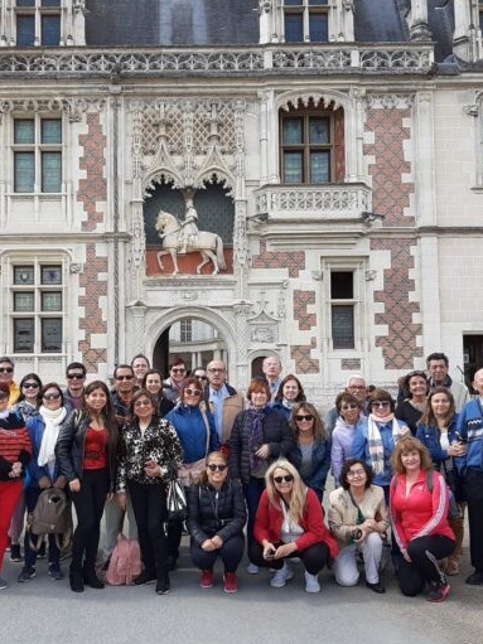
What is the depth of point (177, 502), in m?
5.680
